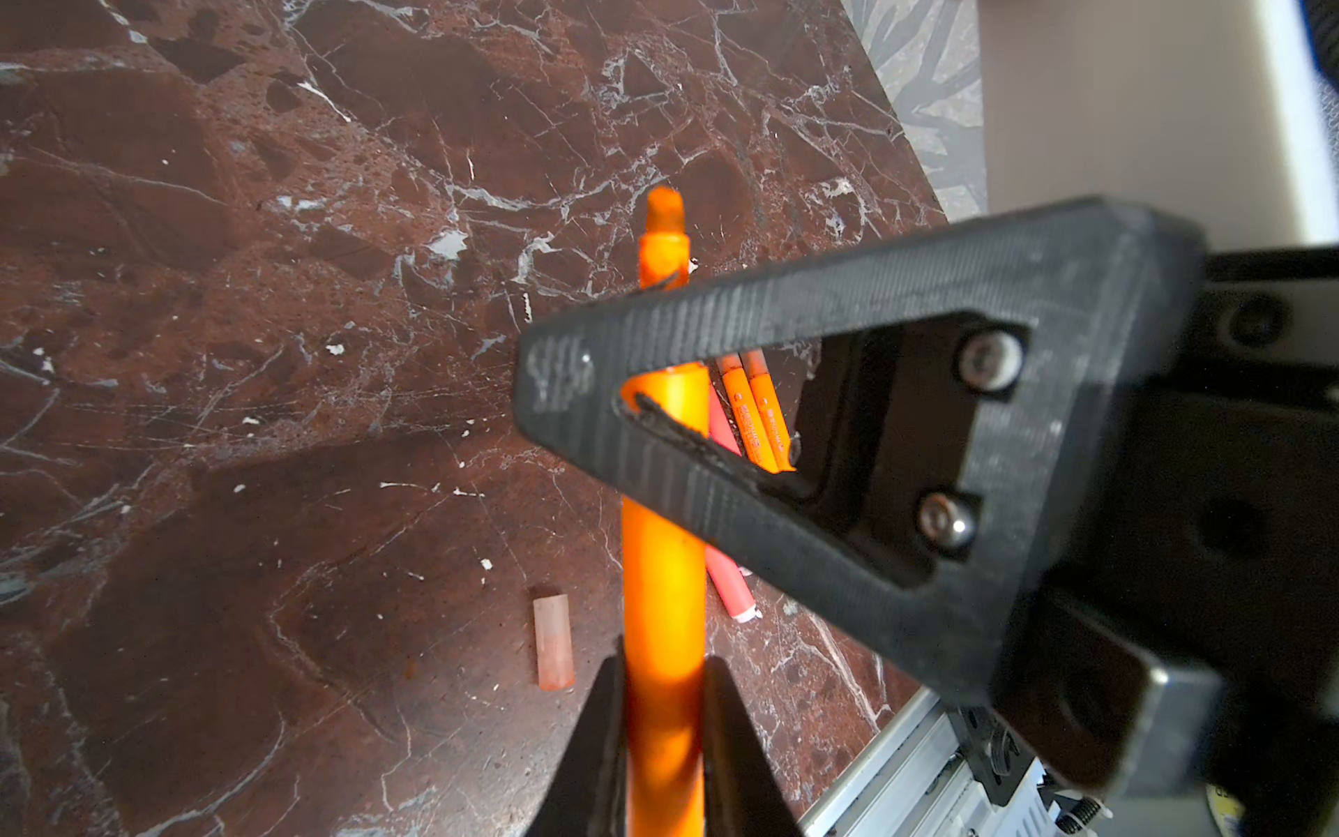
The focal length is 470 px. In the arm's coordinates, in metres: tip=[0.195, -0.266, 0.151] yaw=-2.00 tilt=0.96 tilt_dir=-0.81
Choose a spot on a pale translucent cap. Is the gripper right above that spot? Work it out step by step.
Pale translucent cap: pixel (556, 643)
Spot straight below the gripper: (663, 688)
Offset right in the picture ≈ 0.016 m, after correcting for the viewing angle (in raw pixels, the point is left of the landing spot)
Offset up in the picture ≈ 0.004 m
Picture right, in the arm's axes = (cos(yaw), sin(yaw)) = (cos(-2.00), sin(-2.00)) = (-0.416, -0.909)
Picture up, in the arm's axes = (-sin(yaw), cos(yaw)) = (0.909, -0.416)
Move = offset right * picture right + offset up * picture up = 0.016 * (-0.416, -0.909) + 0.004 * (0.909, -0.416) = (-0.003, -0.016) m
New position = tip + move = (0.195, -0.266) + (-0.003, -0.016) = (0.192, -0.282) m
Length of the move = sqrt((-0.003)^2 + (-0.016)^2) = 0.016 m
Lined up (within 0.02 m)? 0.016 < 0.02, so yes
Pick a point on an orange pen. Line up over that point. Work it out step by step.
Orange pen: pixel (664, 580)
Spot straight below the gripper: (663, 688)
Offset right in the picture ≈ -0.010 m
Offset up in the picture ≈ 0.017 m
Picture right, in the arm's axes = (cos(yaw), sin(yaw)) = (cos(-2.00), sin(-2.00)) = (-0.416, -0.909)
Picture up, in the arm's axes = (-sin(yaw), cos(yaw)) = (0.909, -0.416)
Move = offset right * picture right + offset up * picture up = -0.010 * (-0.416, -0.909) + 0.017 * (0.909, -0.416) = (0.020, 0.002) m
New position = tip + move = (0.195, -0.266) + (0.020, 0.002) = (0.215, -0.264) m
Length of the move = sqrt(0.020^2 + 0.002^2) = 0.02010 m
Lined up already (within 0.02 m)? 0.02010 >= 0.02, so no
